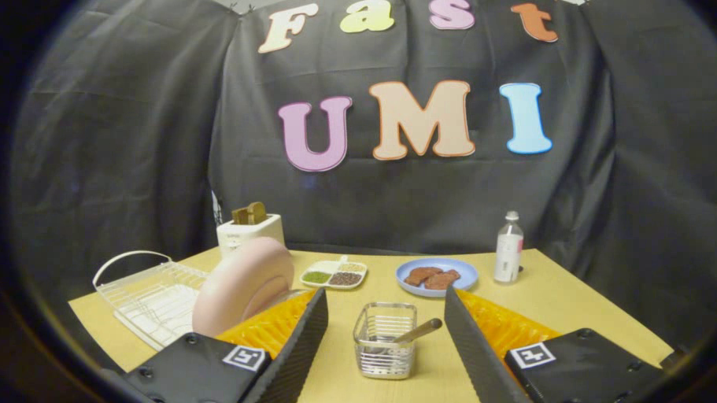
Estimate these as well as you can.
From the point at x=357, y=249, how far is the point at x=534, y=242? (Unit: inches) ~26.1in
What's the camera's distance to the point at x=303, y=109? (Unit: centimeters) ~94.5cm
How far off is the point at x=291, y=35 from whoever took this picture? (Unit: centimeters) ~91.7cm
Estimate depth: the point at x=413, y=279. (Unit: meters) ~0.573m
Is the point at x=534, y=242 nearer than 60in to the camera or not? yep
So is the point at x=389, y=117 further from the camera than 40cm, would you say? yep
